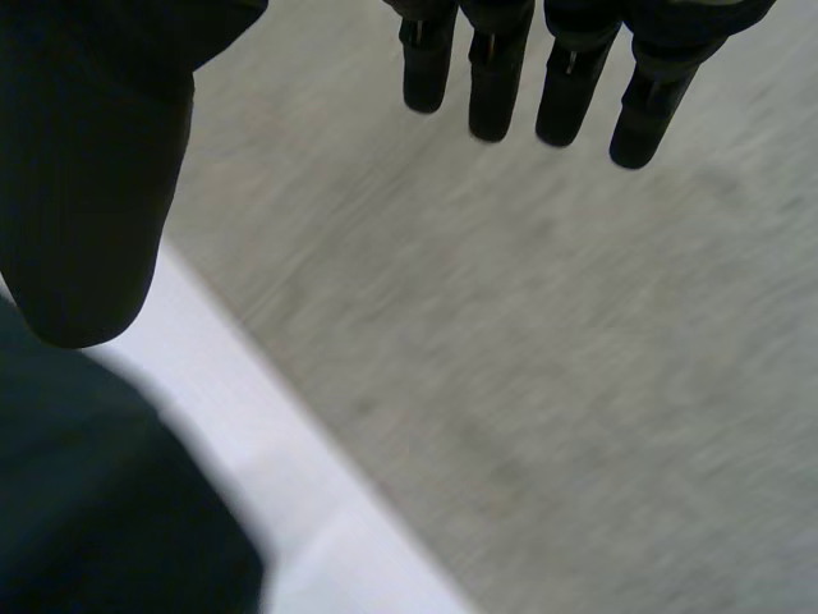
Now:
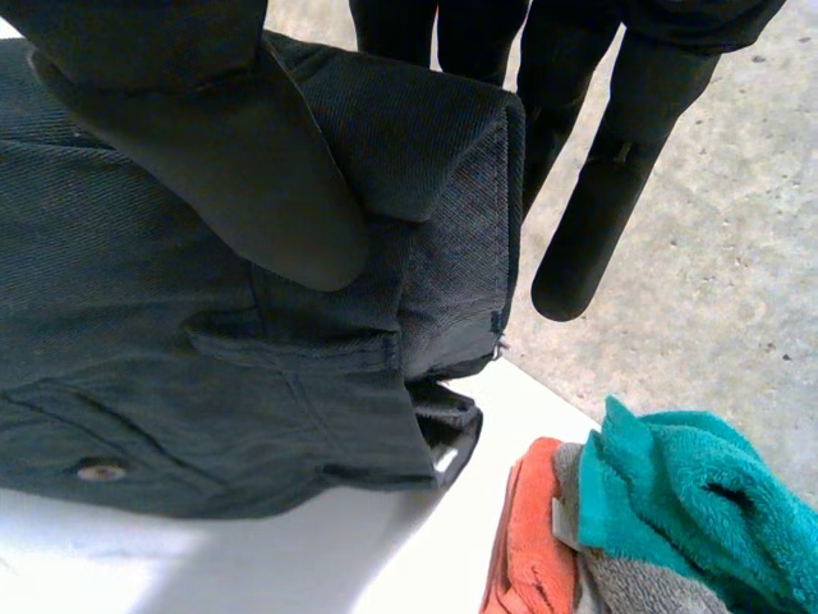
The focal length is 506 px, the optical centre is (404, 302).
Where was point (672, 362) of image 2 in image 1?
[576, 586]
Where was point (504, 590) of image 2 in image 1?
out of view
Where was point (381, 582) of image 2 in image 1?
out of view
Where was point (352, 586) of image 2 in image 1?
out of view
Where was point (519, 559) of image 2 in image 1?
out of view
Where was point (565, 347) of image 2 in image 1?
[474, 542]
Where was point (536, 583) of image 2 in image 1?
out of view
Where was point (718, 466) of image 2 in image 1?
out of view
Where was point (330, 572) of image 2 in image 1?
out of view
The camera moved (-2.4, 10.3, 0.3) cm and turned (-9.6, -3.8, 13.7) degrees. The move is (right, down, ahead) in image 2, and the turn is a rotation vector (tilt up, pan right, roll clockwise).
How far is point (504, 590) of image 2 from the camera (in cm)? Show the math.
Same point in image 1: out of view, so can't triangulate
Depth ≈ 31.7 cm
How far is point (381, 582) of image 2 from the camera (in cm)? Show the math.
Same point in image 1: out of view, so can't triangulate
Depth ≈ 30.6 cm
